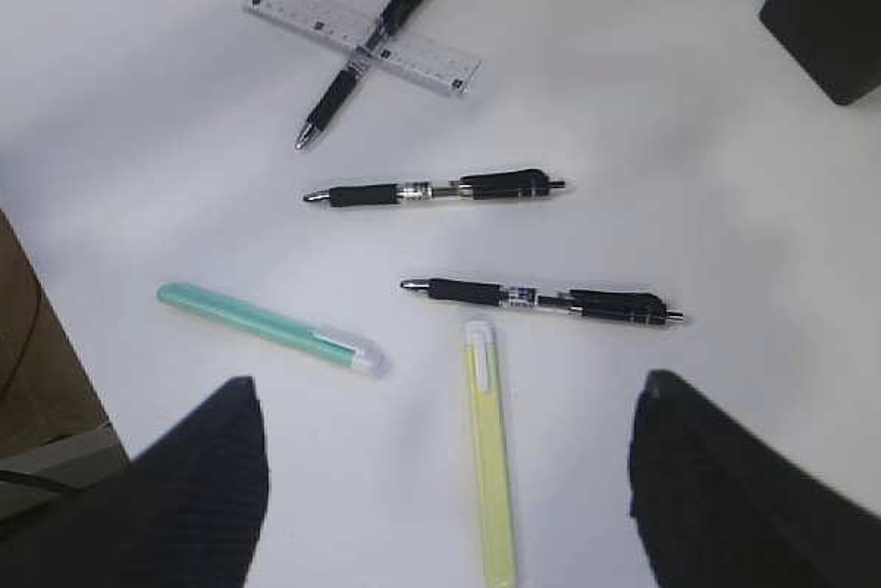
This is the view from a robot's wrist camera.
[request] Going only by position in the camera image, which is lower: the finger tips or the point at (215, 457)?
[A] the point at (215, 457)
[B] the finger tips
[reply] [A]
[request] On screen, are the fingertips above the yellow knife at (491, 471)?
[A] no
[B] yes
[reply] [B]
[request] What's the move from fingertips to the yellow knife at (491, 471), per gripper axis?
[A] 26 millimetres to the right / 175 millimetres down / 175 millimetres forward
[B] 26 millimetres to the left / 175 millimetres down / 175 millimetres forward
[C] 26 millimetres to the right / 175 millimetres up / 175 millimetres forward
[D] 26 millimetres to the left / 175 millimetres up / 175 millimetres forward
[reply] [A]
